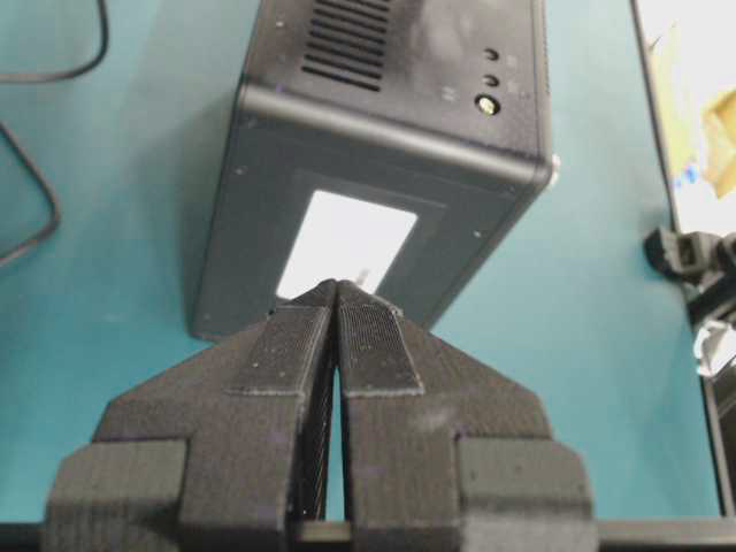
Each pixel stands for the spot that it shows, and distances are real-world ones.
the spot at <444, 84> to the spot at <185, 511> dist: 22.5 cm
greater camera distance (the spot at <250, 105>, the spot at <542, 491>): the spot at <250, 105>
real distance the spot at <50, 350> to the spot at <542, 491>: 35.4 cm
distance from camera to the spot at <185, 511>: 7.4 cm
camera depth of the spot at <221, 58>: 51.4 cm
foreground pick, the spot at <50, 350> vs the spot at <460, 347>: the spot at <50, 350>
the spot at <444, 84> camera depth: 27.2 cm
